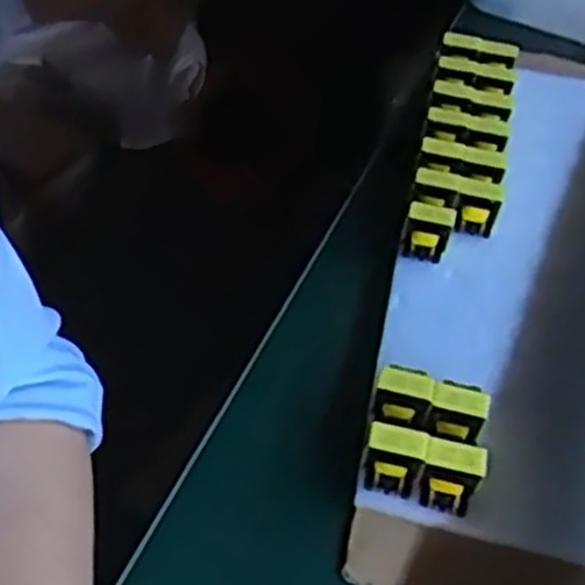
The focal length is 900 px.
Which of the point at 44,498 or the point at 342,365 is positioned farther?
the point at 342,365

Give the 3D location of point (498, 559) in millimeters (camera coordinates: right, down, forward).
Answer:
(70, 93, 319)

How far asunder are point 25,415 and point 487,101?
0.977 feet

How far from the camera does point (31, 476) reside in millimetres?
289

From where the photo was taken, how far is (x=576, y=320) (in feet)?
1.316

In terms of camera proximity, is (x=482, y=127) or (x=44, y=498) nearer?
(x=44, y=498)

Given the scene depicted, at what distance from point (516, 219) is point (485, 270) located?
3.6 centimetres

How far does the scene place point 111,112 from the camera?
67.51 inches

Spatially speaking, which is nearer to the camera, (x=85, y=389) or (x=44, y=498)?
(x=44, y=498)

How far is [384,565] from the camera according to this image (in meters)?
0.313

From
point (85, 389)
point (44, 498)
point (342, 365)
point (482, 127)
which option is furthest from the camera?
point (482, 127)

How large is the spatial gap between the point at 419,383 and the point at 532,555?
70 mm

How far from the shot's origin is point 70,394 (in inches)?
12.37

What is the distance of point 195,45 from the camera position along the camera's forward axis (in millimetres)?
1703

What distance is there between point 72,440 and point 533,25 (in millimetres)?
424

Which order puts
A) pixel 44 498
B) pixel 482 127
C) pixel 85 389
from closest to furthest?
pixel 44 498
pixel 85 389
pixel 482 127

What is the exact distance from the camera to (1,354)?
0.283 m

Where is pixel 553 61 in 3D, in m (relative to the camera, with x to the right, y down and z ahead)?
(0.159, -0.142, 0.573)

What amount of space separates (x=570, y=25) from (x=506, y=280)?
0.789 ft

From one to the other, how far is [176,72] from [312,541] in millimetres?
1433

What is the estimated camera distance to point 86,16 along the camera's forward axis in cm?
148.5

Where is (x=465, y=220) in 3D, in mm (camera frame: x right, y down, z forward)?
(80, -33, 429)

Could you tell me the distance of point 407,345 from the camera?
0.384 meters
